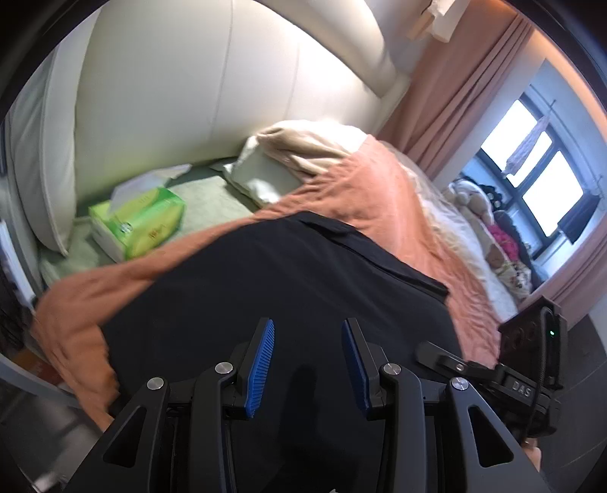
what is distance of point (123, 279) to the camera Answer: Maybe 21.6 cm.
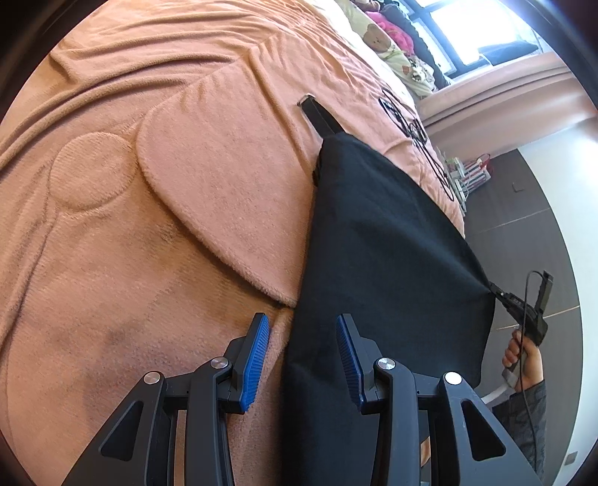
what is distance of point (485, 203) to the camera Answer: Maybe 122.8 cm.
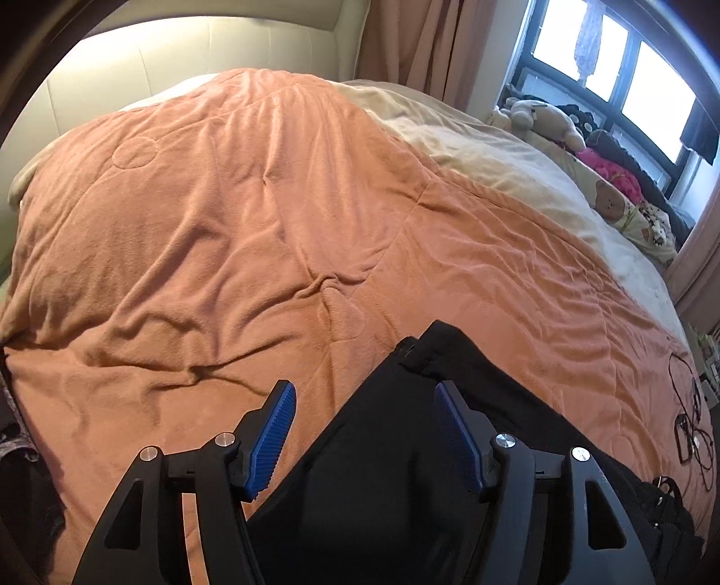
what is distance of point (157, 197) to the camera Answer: Maybe 18.7 cm.
